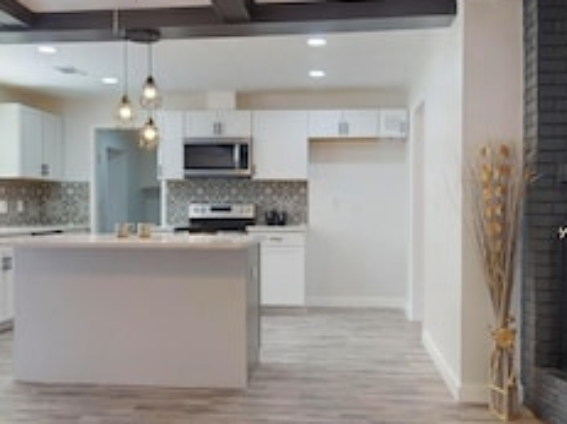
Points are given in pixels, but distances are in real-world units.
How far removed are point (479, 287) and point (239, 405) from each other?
157cm

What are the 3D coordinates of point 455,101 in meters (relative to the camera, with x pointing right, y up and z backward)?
(1.08, 0.69, -3.83)

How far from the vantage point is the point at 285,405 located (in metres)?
3.58

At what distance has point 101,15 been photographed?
4123mm

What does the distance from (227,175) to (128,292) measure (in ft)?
9.00

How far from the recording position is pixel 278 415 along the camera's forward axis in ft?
11.2

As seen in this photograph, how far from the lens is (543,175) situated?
3.35 meters

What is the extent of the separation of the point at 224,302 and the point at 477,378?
1.60m

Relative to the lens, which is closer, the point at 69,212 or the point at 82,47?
the point at 82,47

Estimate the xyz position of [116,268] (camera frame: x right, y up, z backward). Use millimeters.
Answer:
(-1085, -367, -3980)

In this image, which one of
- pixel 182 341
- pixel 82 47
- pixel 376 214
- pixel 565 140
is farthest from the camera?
pixel 376 214

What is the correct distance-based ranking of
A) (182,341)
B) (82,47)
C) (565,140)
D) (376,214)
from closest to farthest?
(565,140), (182,341), (82,47), (376,214)

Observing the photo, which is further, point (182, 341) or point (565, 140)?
point (182, 341)

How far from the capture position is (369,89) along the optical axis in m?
6.66

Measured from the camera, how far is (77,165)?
7.21m

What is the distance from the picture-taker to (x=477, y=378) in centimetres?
358

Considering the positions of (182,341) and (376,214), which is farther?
(376,214)

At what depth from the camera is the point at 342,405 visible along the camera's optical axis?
358 centimetres

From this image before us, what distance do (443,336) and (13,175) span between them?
4.47 metres

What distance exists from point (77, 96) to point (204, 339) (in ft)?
14.0

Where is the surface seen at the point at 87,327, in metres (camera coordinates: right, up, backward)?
(-1.29, -0.76, -4.02)

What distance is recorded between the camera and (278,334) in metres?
5.47

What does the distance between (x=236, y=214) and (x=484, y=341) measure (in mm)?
3732
